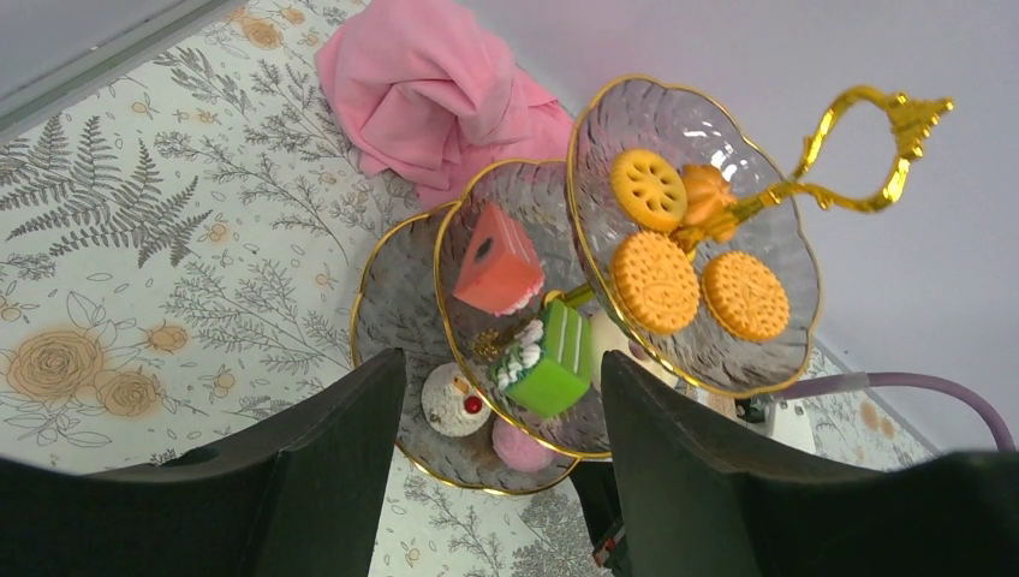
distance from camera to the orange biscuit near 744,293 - 249 millimetres.
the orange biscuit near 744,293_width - 49 millimetres.
